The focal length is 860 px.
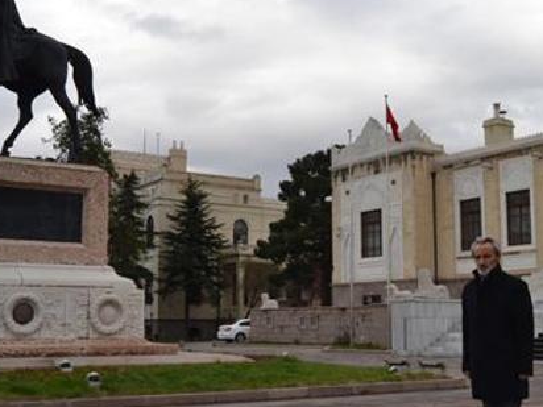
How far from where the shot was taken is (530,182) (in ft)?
123

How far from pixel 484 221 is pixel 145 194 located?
87.1 feet

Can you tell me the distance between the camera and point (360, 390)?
41.6 feet

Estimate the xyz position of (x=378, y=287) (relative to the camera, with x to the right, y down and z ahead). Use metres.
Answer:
(5.19, 4.08, 41.67)

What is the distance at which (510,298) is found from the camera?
5.79 m

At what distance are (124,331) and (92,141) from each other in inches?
857

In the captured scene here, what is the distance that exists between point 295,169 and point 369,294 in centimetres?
1145

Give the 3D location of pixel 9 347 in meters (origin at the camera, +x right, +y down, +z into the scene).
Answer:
(-4.17, 2.29, 13.68)

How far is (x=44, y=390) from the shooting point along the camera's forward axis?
10.5 metres

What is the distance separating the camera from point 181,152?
6239 cm

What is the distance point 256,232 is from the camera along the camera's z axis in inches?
2468

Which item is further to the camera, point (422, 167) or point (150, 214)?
point (150, 214)

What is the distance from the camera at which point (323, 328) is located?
37.4 meters

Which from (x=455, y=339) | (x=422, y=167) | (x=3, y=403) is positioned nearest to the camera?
(x=3, y=403)

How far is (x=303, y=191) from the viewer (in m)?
50.6

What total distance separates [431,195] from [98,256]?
2853 cm

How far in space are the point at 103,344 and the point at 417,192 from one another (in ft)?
93.0

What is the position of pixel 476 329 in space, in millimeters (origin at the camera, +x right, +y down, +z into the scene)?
(1398, 864, 5880)

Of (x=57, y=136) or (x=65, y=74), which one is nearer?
(x=65, y=74)

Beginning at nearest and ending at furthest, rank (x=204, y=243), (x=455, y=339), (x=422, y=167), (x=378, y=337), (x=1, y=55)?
(x=1, y=55)
(x=455, y=339)
(x=378, y=337)
(x=422, y=167)
(x=204, y=243)

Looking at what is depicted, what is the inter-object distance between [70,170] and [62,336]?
2.94m

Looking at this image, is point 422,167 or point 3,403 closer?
point 3,403

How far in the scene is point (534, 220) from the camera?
122 feet
